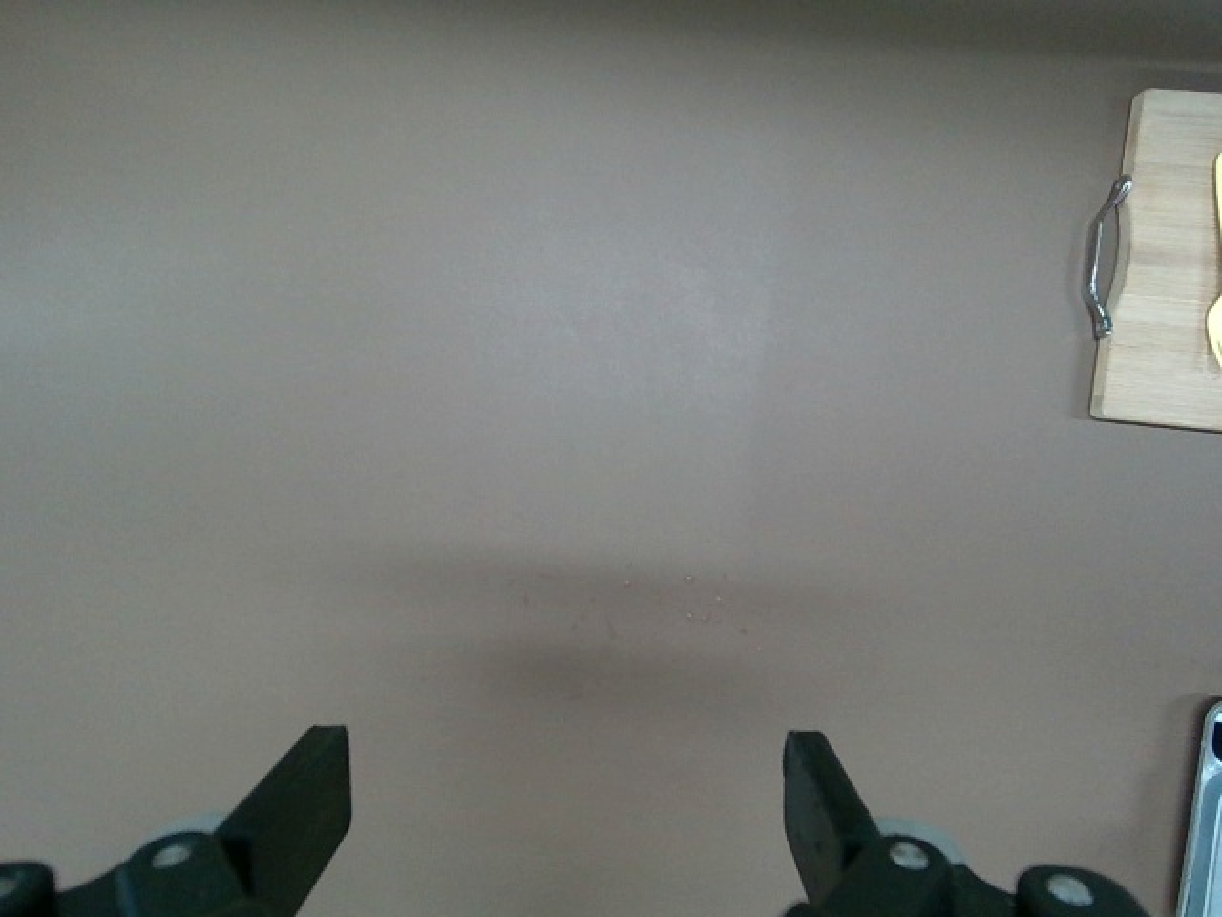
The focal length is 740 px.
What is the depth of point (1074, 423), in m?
0.556
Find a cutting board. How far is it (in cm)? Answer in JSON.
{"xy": [1156, 367], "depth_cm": 54.0}
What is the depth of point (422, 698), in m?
0.589
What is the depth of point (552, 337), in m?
0.564
